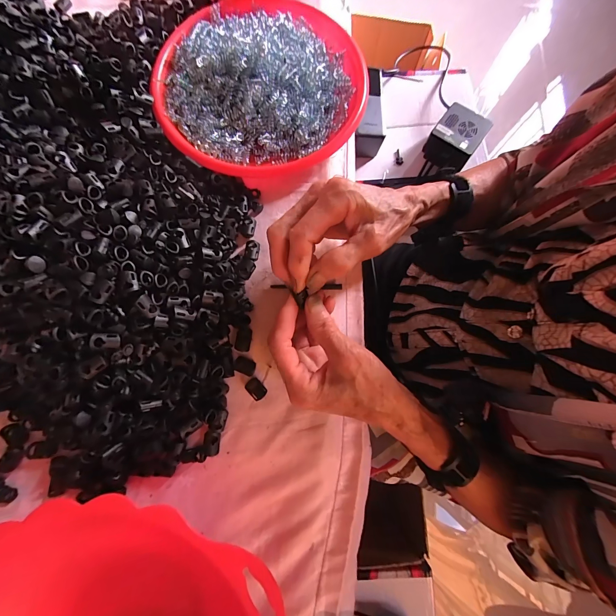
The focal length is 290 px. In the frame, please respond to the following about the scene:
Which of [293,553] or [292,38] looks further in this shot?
[292,38]

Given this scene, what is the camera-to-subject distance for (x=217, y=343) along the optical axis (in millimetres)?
265

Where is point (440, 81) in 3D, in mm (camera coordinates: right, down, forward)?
(240, -412, 532)

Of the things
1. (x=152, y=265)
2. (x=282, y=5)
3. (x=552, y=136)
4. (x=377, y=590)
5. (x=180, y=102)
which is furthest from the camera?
(x=377, y=590)

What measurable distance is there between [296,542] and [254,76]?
1.478 ft

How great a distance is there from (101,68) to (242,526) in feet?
1.551

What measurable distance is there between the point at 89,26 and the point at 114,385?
42.8 cm

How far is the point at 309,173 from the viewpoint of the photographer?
31.7 centimetres

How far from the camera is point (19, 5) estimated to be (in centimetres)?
33.9

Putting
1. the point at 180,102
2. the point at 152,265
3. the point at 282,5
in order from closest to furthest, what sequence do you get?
the point at 152,265 → the point at 180,102 → the point at 282,5

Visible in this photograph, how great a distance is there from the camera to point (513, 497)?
0.274 metres

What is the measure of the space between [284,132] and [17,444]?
39.3cm

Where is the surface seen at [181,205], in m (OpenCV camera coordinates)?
(-0.123, -0.100, 0.284)

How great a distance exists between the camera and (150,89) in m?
0.313

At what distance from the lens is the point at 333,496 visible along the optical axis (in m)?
0.266

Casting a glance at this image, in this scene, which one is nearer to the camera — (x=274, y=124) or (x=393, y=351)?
(x=274, y=124)

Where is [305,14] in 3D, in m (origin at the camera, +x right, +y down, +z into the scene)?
(-0.003, -0.338, 0.337)

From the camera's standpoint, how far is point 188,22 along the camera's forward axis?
32.9 centimetres

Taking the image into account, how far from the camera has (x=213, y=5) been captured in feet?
1.098

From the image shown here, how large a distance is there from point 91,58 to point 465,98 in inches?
103.04

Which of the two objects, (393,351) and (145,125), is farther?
(393,351)

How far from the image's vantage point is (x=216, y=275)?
0.275 meters

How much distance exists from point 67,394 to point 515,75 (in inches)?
113.96
